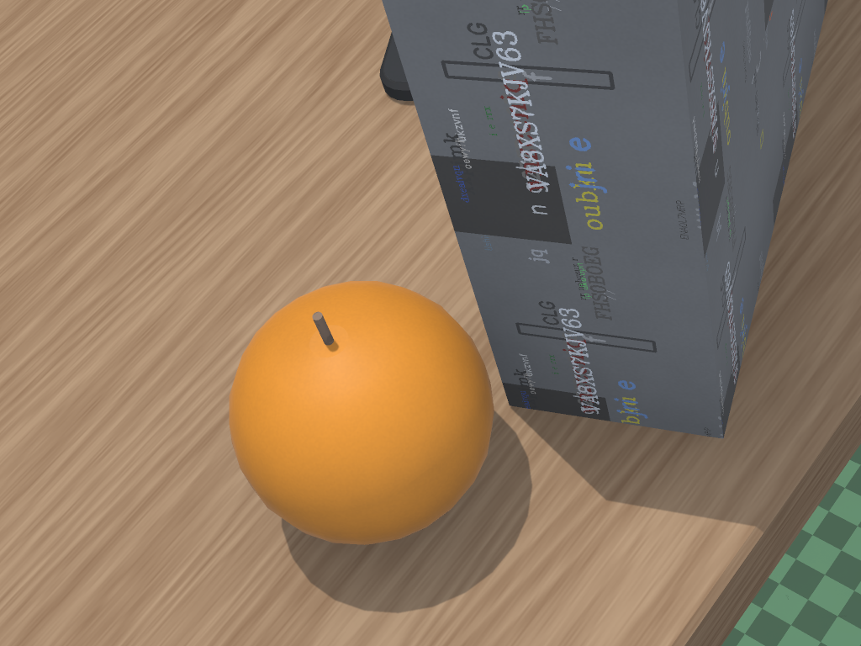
Which is the more distant of the surface at column 2, row 214 and the surface at column 658, row 352? Tell me briefly.
Probably the surface at column 2, row 214.
Answer this for the image: the surface at column 747, row 609 closer to the camera than the surface at column 634, row 352? Reply YES or NO.
NO
Kindly provide the distance between the surface at column 363, row 428 and the surface at column 747, row 609. Tell me briefly.
About 99.2 centimetres.
Quick one: depth of the surface at column 363, row 428? Tell me briefly.
Estimated at 33.5 centimetres.
distance camera the surface at column 277, row 525
Tell me briefly.
Depth: 39.1 centimetres.
Can you tell how far the surface at column 449, row 553 is from the camera? Tell me briefly.
Depth: 37.4 centimetres.
